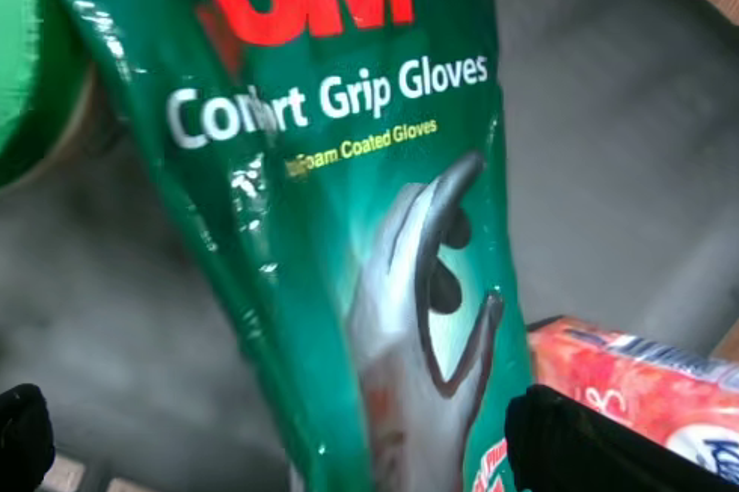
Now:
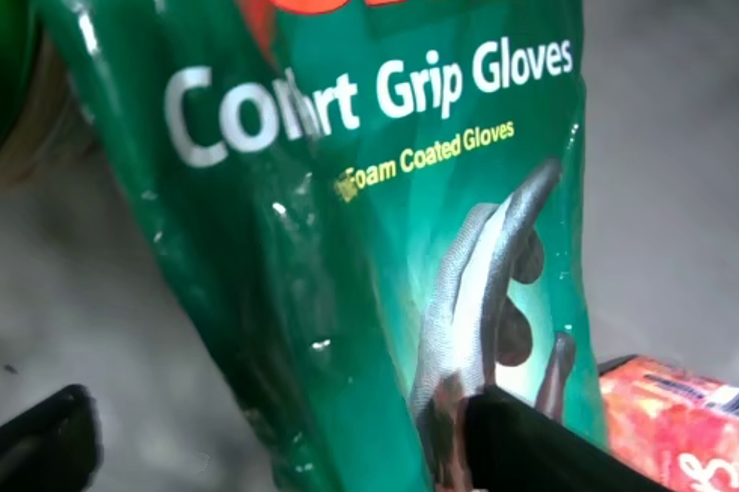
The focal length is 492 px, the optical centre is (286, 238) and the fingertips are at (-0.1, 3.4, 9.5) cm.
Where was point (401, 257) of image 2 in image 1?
[344, 222]
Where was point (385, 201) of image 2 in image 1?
[330, 180]
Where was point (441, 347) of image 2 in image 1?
[378, 291]
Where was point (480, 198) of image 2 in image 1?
[409, 179]
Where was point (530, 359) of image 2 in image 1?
[460, 310]
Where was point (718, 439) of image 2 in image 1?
[611, 373]
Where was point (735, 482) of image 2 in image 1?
[622, 406]
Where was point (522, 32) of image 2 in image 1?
[441, 51]
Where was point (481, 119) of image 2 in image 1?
[408, 118]
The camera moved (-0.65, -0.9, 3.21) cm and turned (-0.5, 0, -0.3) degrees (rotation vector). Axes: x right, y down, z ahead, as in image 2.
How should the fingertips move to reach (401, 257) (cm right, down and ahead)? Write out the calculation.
Same point in image 1: (344, 222)
Lens distortion: small
Corrected for the turn = (344, 222) rotated by (0.5, 0, 0.3) degrees = (344, 218)
Shift in x = 344 − 401 = -57 px
Pixels from centre = 344 − 286 = 58 px
Depth = (focal length × move right − pixels from centre × move ahead) / shift = (492 × (-0.65) − 58 × 3.21) / (-57) = (-319.8 − 186.18) / (-57) = -505.98 / (-57) = 8.9 cm
Right of the camera = (x − centre x) × depth / focal length = (401 − 286) × 8.9 / 492 = 2.1 cm
Down from the camera = (y − centre y) × depth / focal length = (257 − 238) × 8.9 / 492 = 0.3 cm
Offset = (right, down, depth) − fingertips = (2.1, 0.3, 8.9) − (-0.1, 3.4, 9.5) = (2.2, -3.1, -0.6) cm
Between the fingers? no
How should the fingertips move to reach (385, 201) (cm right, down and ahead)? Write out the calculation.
Same point in image 1: (330, 180)
Lens distortion: small
Corrected for the turn = (330, 180) rotated by (0.5, 0, 0.3) degrees = (330, 176)
Shift in x = 330 − 385 = -55 px
Pixels from centre = 330 − 286 = 44 px
Depth = (focal length × move right − pixels from centre × move ahead) / shift = (492 × (-0.65) − 44 × 3.21) / (-55) = (-319.8 − 141.24) / (-55) = -461.04 / (-55) = 8.4 cm
Right of the camera = (x − centre x) × depth / focal length = (385 − 286) × 8.4 / 492 = 1.7 cm
Down from the camera = (y − centre y) × depth / focal length = (201 − 238) × 8.4 / 492 = -0.6 cm
Offset = (right, down, depth) − fingertips = (1.7, -0.6, 8.4) − (-0.1, 3.4, 9.5) = (1.8, -4.0, -1.1) cm
Between the fingers? no
